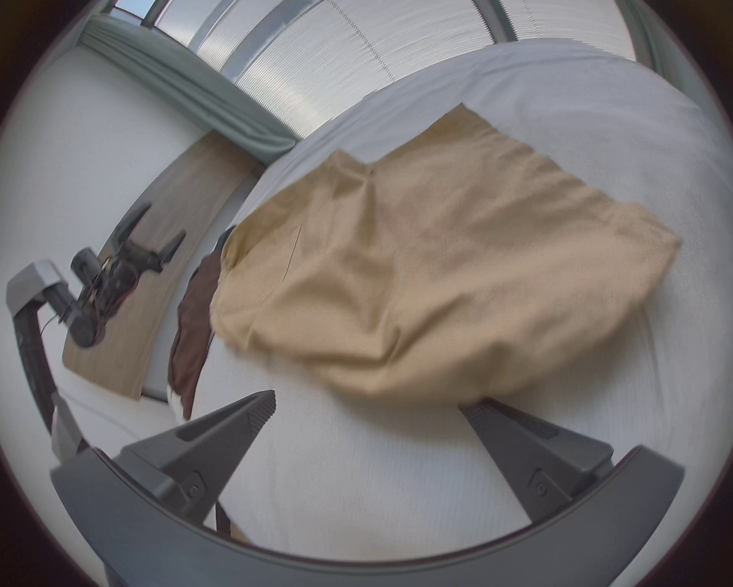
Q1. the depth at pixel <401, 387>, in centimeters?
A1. 8.4 cm.

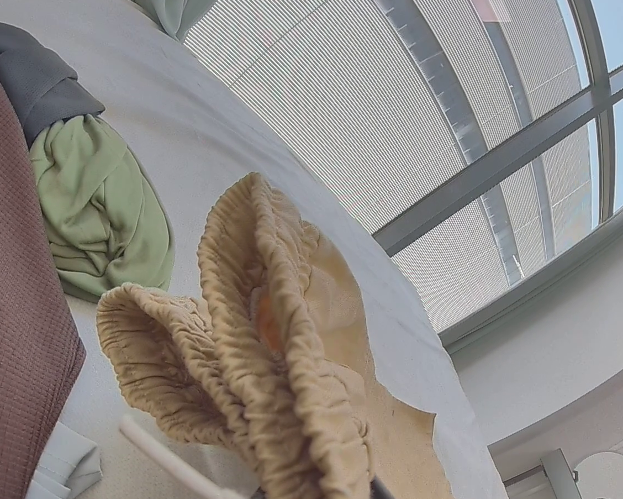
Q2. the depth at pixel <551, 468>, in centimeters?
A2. 126.2 cm.

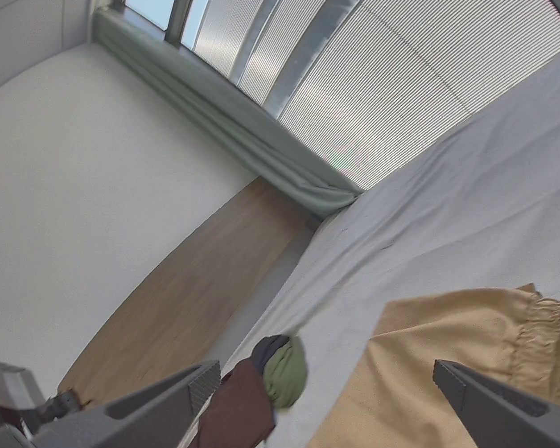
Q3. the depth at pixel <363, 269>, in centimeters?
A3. 50.7 cm.

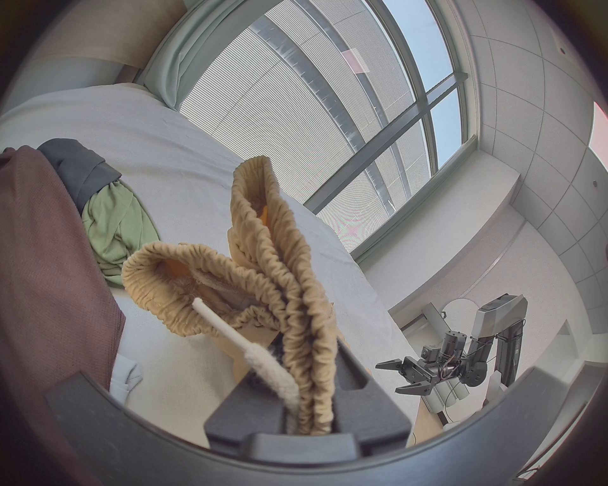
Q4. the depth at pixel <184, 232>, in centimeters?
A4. 23.8 cm.

